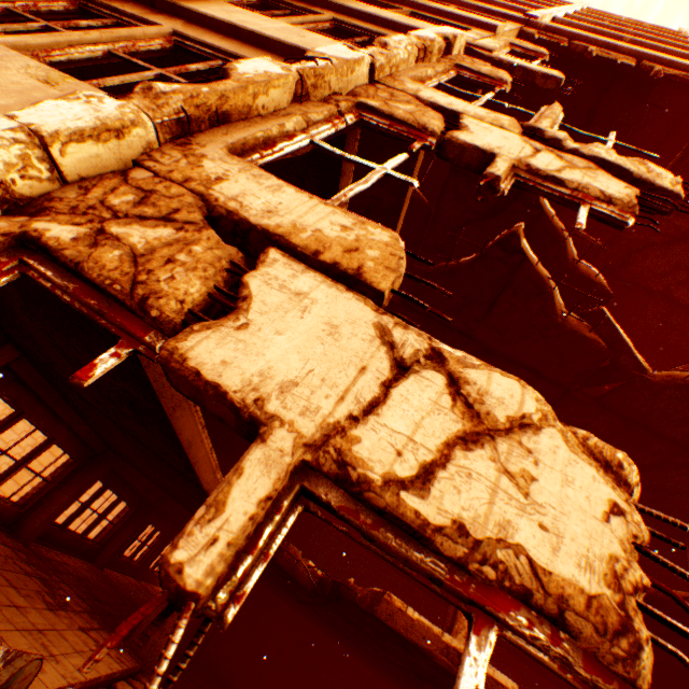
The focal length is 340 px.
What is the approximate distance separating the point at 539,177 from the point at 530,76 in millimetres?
4034

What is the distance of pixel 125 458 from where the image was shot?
9.56 m

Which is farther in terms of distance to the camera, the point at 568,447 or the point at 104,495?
the point at 104,495

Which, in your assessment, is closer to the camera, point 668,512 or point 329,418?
point 329,418

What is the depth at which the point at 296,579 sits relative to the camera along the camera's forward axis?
652 cm

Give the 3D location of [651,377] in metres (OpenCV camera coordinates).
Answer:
(6.22, 0.66, 6.97)

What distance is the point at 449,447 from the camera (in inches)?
41.5

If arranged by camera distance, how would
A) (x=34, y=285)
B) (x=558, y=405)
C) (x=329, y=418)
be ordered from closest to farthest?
(x=329, y=418) → (x=34, y=285) → (x=558, y=405)

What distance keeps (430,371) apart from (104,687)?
8.06 m

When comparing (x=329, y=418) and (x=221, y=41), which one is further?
(x=221, y=41)

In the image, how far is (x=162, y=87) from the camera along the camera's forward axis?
75.8 inches

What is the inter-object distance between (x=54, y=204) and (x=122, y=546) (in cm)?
1574

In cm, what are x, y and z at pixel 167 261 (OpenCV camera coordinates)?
(-70, -33, 136)

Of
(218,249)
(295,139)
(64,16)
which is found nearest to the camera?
(218,249)

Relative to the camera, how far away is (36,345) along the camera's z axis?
5160 mm

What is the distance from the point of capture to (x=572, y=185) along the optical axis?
259 centimetres

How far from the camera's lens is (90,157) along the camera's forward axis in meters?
1.59

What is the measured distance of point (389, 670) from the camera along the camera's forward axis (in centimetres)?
838

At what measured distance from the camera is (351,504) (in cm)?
95

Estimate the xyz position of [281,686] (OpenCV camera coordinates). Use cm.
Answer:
(-204, 1105, 1113)

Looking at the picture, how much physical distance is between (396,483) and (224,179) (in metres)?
1.68

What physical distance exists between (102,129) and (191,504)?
8507 millimetres

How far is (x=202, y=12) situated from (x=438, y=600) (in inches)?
668
